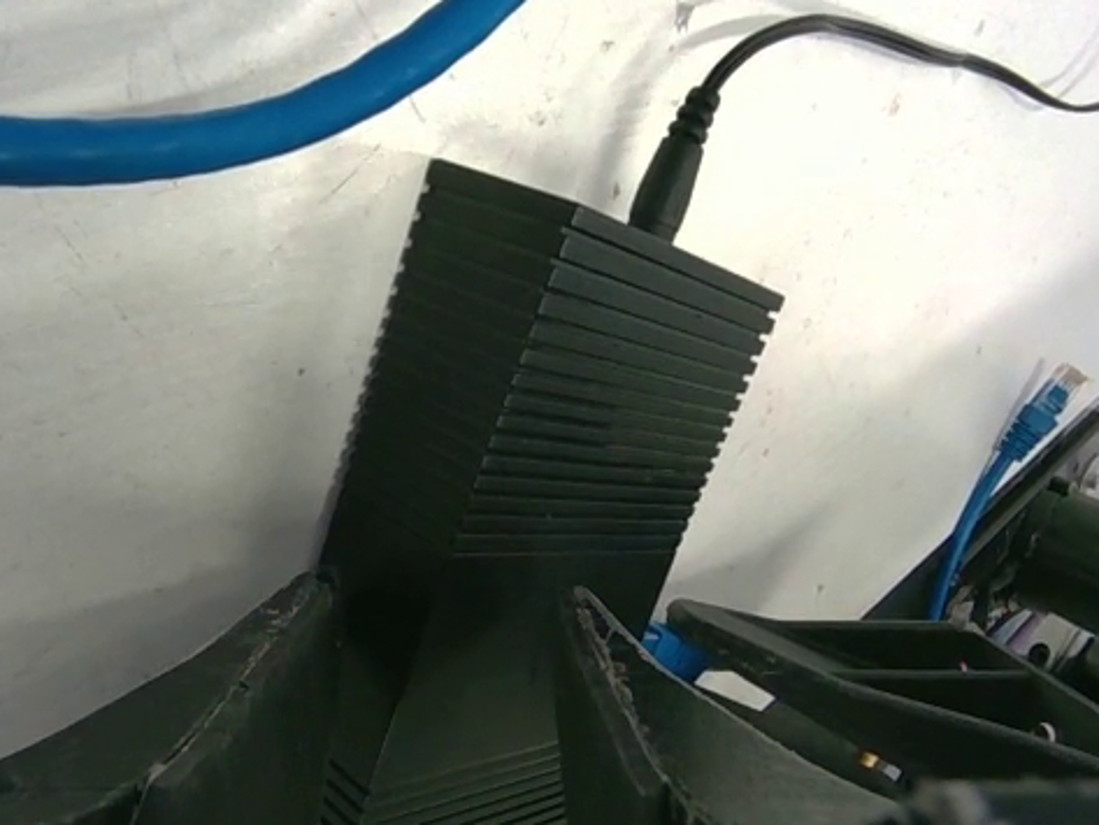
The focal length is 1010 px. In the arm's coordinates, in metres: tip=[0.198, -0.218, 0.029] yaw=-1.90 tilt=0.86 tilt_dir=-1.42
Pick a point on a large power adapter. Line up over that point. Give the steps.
Large power adapter: pixel (568, 347)
Where the gripper would land: (443, 600)
Offset right in the picture ≈ 0.021 m
Offset up in the picture ≈ 0.036 m
Picture right, in the arm's axes = (cos(yaw), sin(yaw)) = (cos(-1.90), sin(-1.90)) = (-0.323, -0.946)
Picture up, in the arm's axes = (-sin(yaw), cos(yaw)) = (0.946, -0.323)
Move = offset right × picture right + offset up × picture up = 0.021 × (-0.323, -0.946) + 0.036 × (0.946, -0.323) = (0.027, -0.031) m
Goal = tip + move = (0.198, -0.218) + (0.027, -0.031) = (0.225, -0.249) m
Distance to move = √(0.027² + (-0.031)²) = 0.041 m
Lined up already (within 0.02 m)? 0.041 ≥ 0.02, so no
